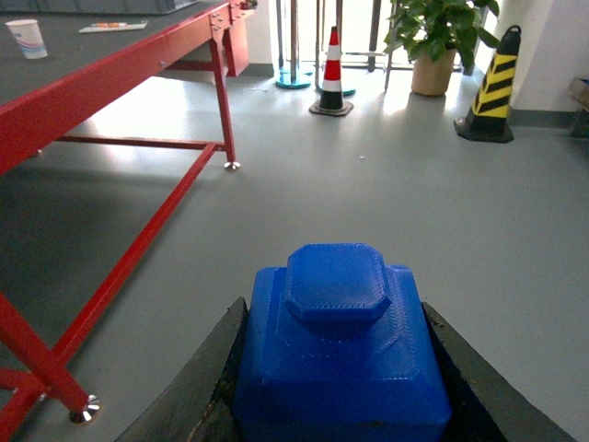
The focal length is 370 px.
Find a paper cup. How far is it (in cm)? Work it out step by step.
Pixel: (27, 39)
Edges: (17, 42), (40, 34)
Size in the image = √((40 − 17)² + (42 − 34)²) = 24 px
Real size ≈ 6.2 cm
Distance from the camera = focal length × real size / size in the image = 370 × 6.2 / 24 = 95.6 cm
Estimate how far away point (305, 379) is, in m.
0.068
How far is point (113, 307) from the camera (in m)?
1.340
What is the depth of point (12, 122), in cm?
73.6
